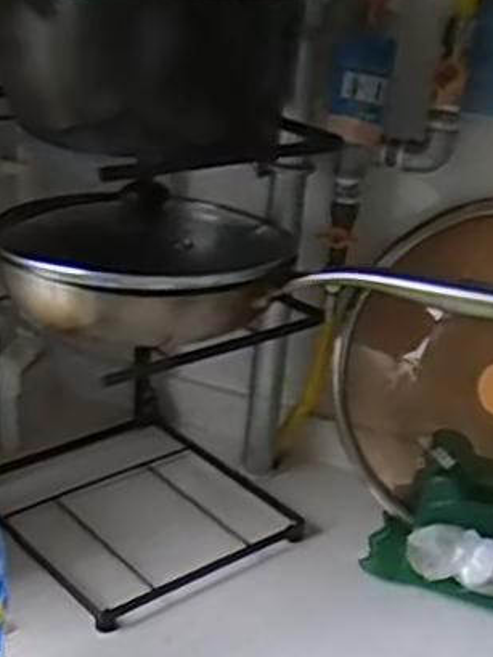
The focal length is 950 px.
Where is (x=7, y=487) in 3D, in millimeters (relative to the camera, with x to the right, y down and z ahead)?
(-230, 153, 896)

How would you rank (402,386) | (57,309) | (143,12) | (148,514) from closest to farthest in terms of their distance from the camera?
1. (143,12)
2. (57,309)
3. (148,514)
4. (402,386)

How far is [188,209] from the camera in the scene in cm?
84.8

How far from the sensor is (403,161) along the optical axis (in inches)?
33.50

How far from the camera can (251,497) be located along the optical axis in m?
0.941

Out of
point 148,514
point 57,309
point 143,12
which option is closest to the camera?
point 143,12

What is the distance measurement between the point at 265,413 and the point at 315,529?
0.130 meters

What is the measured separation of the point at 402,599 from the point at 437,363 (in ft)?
0.964

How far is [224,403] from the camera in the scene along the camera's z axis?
41.30 inches

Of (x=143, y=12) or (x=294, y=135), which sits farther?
(x=294, y=135)

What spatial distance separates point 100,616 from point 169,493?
198 mm

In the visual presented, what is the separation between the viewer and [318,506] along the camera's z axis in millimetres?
937

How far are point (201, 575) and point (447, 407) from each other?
35.1cm

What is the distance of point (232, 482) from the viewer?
96.4 centimetres

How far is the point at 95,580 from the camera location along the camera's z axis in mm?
796

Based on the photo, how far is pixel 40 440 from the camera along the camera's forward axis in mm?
995

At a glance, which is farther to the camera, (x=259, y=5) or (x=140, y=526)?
(x=140, y=526)

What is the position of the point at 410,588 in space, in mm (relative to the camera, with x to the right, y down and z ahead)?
(143, 227, 820)

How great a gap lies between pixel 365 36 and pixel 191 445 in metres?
0.450

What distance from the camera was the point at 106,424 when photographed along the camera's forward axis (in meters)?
1.023

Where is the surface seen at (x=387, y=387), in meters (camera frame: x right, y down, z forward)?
(0.154, 0.066, 1.038)

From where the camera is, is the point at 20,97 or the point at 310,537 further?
the point at 310,537

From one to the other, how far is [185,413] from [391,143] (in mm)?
384
